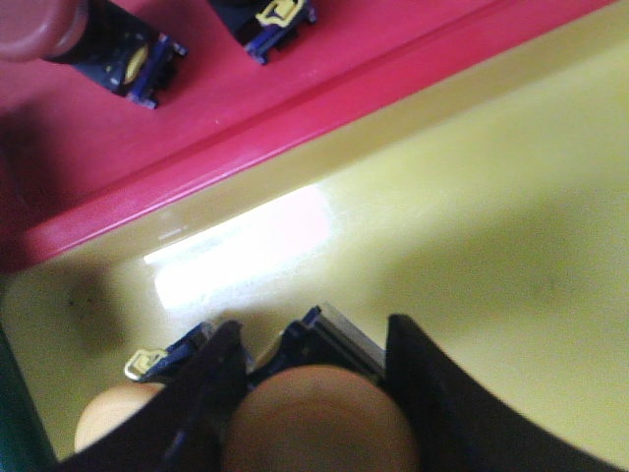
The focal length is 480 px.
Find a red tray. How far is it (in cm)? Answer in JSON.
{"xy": [198, 129], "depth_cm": 21.5}
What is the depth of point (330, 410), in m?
0.091
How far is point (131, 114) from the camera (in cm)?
22.0
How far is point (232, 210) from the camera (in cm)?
21.6
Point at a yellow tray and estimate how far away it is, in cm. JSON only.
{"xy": [491, 226], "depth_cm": 20.1}
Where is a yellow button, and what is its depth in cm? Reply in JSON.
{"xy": [319, 418], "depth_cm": 9.0}
